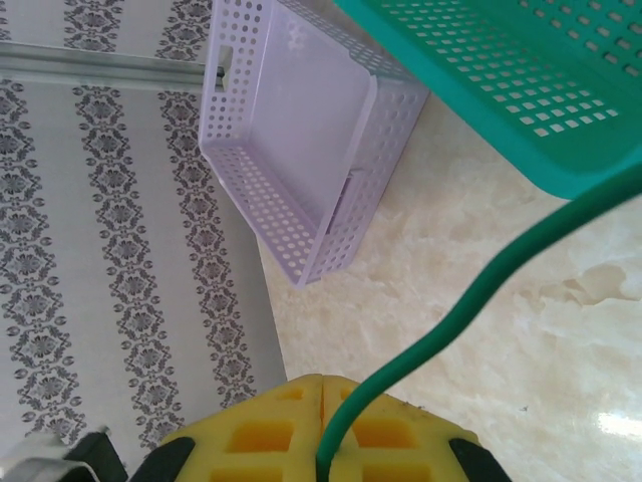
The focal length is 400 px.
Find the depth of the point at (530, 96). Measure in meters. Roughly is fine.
0.23 m
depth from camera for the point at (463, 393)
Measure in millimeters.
383 mm
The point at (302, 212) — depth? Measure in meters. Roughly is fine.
0.55 m
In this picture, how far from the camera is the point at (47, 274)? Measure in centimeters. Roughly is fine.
58 cm
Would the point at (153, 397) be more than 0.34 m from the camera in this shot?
yes
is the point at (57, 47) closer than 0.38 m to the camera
no
